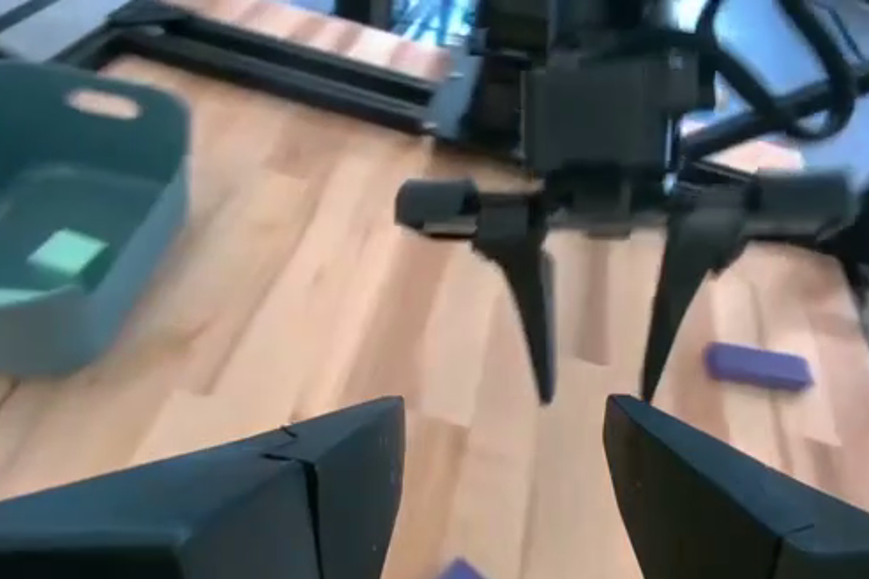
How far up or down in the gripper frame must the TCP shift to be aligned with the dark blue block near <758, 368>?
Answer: 0.120 metres down
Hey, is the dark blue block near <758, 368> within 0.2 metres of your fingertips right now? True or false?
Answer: false
